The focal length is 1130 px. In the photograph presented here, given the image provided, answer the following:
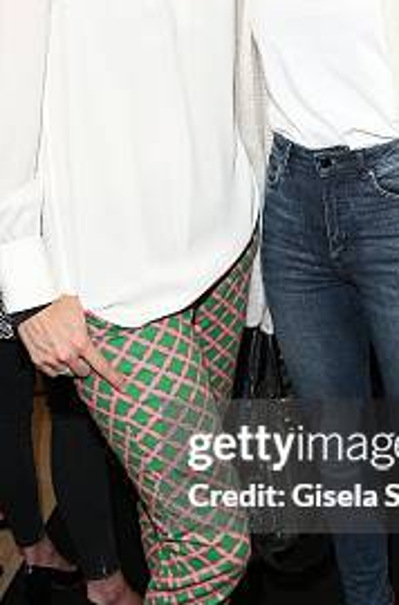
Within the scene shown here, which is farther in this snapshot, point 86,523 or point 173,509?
point 86,523

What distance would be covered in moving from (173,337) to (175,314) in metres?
0.03

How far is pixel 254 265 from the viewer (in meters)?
1.89

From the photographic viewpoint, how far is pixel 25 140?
148 cm

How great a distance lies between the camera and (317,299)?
185 centimetres

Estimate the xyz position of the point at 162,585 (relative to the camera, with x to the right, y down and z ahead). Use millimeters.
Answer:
(-53, 415, 1699)

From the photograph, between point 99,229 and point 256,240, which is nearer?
point 99,229

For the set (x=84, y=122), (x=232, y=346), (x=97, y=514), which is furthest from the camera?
(x=97, y=514)

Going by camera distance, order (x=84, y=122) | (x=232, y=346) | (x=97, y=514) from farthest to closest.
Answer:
(x=97, y=514) > (x=232, y=346) > (x=84, y=122)

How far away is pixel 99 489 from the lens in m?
2.35

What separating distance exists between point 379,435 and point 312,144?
23.8 inches

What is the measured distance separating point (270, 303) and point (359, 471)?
36 cm

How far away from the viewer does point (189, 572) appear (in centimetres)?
167

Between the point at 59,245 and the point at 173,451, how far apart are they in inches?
13.3

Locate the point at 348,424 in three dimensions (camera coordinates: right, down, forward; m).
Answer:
(0.25, 0.21, 1.94)

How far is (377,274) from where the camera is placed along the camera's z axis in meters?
1.76

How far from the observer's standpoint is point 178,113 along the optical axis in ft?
5.12

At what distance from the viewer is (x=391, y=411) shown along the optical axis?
6.06 ft

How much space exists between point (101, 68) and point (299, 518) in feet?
4.45

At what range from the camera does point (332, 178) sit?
1.71 meters

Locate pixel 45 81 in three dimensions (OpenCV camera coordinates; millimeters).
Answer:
(-203, -292, 1502)

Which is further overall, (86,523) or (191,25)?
(86,523)

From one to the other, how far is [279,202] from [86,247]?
0.37 meters
